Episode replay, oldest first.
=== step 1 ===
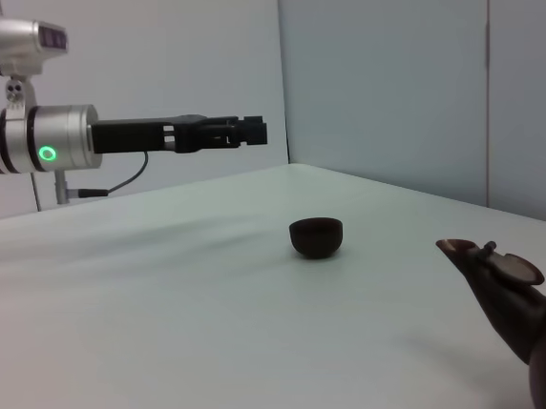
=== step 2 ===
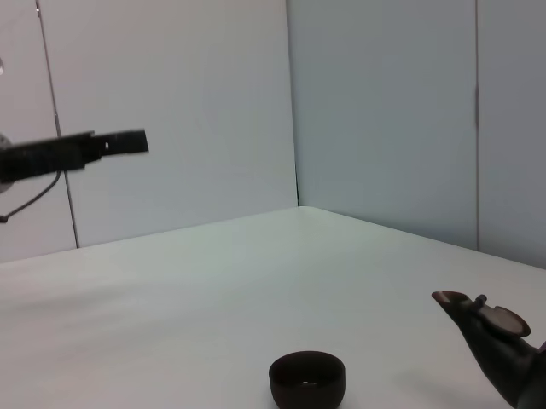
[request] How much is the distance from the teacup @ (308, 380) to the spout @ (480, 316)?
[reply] 14.1 cm
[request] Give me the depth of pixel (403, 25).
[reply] 70.7 cm
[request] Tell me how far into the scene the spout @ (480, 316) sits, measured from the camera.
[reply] 27.2 cm
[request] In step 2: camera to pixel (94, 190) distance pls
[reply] 79.2 cm
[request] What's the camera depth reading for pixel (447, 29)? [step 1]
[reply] 66.5 cm
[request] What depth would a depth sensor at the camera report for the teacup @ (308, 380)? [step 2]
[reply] 36.4 cm
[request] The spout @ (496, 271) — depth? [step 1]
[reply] 27.3 cm
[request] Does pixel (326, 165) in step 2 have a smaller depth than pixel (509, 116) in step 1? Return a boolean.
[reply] false
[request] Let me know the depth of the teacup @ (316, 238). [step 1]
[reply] 52.6 cm
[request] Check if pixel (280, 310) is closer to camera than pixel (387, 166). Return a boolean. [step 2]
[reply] true
